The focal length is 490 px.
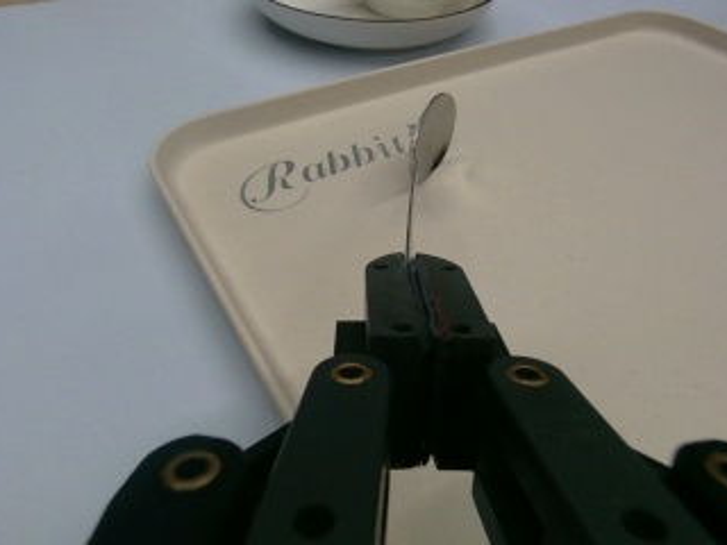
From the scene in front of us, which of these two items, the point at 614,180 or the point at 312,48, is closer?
the point at 614,180

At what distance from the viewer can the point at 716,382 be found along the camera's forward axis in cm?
16.1

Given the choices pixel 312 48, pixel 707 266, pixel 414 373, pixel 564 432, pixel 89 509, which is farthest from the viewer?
pixel 312 48

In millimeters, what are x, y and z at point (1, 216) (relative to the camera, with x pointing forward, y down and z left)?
(202, -23, 150)

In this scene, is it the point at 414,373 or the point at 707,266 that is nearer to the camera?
the point at 414,373

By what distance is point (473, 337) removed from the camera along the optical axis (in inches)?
3.15

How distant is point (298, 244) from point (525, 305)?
8.9 cm

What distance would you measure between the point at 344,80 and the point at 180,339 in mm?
165

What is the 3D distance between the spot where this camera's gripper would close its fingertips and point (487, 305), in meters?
0.074

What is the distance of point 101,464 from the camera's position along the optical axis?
0.135 m

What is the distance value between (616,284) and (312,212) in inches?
4.88

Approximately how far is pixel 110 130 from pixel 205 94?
5.6cm

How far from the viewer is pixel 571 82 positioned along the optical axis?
29.8cm

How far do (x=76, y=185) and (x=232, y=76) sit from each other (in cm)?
12.0

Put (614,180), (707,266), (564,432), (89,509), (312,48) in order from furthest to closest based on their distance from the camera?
1. (312,48)
2. (614,180)
3. (707,266)
4. (89,509)
5. (564,432)

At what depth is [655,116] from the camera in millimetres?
277

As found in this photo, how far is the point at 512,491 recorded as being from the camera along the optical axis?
0.068 m

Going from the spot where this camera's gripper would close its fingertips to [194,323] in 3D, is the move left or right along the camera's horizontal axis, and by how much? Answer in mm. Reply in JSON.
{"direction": "left", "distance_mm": 67}

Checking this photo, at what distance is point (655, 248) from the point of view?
20.3cm

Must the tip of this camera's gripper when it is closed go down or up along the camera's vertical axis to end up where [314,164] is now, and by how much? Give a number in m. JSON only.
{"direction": "up", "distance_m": 0.058}

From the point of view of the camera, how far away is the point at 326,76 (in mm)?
299

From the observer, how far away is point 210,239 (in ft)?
0.636

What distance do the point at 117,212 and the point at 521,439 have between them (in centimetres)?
19.7

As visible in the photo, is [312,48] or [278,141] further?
[312,48]

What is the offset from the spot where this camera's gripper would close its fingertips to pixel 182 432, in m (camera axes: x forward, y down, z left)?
(0.029, 0.039, 0.062)

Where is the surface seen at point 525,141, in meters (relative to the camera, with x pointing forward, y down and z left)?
(0.252, -0.067, -0.083)

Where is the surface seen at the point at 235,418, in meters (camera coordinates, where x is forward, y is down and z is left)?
(0.146, 0.044, 0.038)
